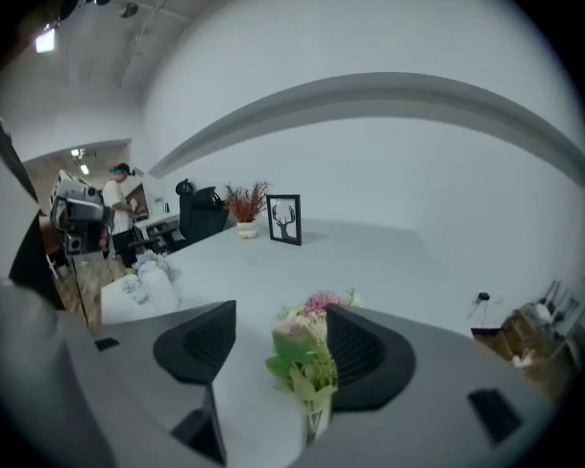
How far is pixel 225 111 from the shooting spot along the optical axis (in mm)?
710

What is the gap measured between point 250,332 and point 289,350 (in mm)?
115

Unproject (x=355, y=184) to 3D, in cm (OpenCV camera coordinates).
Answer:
(33.5, -25.7, 71.8)

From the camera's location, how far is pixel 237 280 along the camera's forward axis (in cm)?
38.6

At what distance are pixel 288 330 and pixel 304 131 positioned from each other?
90.3cm

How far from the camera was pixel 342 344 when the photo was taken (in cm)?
7.1

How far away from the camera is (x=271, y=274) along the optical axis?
0.411m

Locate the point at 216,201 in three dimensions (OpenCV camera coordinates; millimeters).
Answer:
(-530, -232, 929)

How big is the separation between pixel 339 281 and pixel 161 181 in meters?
2.668

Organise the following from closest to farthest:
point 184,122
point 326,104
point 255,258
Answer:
point 255,258 → point 326,104 → point 184,122

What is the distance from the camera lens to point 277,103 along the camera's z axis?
669mm

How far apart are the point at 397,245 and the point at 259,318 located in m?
0.572

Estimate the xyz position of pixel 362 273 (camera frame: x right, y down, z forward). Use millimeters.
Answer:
(202, 112, 392)

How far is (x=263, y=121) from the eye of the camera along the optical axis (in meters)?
0.795

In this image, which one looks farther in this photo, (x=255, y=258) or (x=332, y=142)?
(x=332, y=142)

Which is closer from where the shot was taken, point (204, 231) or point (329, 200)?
point (329, 200)

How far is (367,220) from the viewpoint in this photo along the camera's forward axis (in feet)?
2.459

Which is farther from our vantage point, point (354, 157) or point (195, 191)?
point (195, 191)

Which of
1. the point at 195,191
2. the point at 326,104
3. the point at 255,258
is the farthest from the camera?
the point at 195,191

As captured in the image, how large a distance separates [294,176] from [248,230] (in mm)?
437

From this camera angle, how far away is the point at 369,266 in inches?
16.44

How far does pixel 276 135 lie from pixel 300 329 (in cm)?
97.5

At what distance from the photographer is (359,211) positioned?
75.3 centimetres
